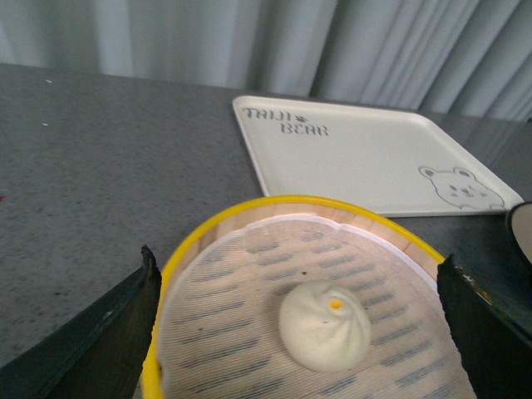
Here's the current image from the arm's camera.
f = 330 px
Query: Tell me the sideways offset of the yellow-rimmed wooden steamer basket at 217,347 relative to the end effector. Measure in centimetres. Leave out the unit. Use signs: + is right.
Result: -3.8
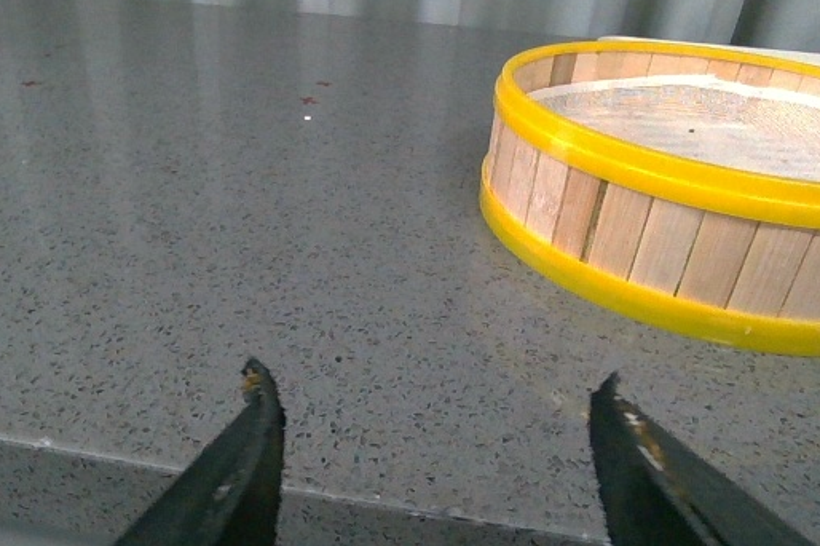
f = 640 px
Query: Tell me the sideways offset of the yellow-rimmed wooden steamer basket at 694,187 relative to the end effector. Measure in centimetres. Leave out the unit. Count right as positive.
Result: 10.2
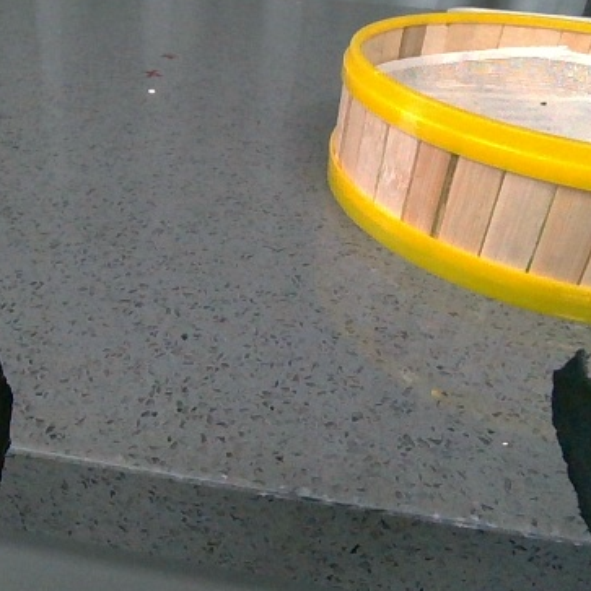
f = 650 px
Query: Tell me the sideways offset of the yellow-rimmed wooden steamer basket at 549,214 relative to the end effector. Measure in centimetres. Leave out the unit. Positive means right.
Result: 10.8
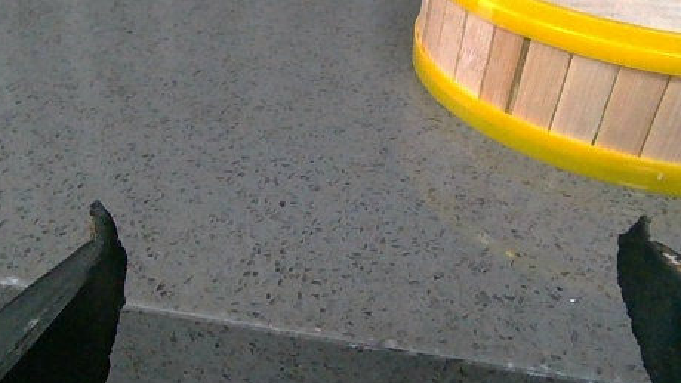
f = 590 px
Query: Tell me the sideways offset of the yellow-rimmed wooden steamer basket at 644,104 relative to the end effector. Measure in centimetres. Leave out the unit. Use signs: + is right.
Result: 11.8
